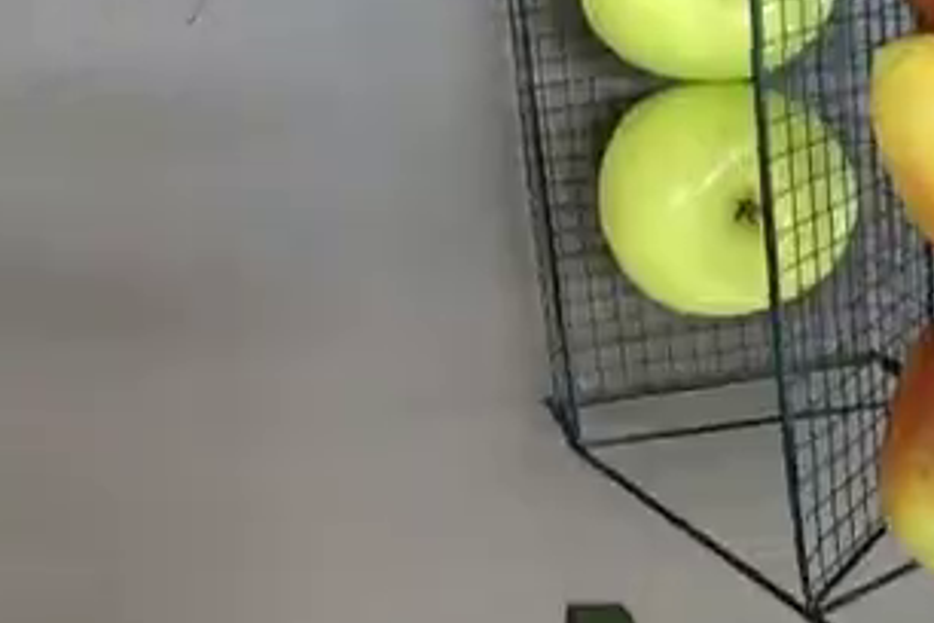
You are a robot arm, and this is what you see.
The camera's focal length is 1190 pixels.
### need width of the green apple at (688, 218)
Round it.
I'd say 4 inches.

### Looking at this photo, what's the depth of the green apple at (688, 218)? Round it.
Around 20 inches.

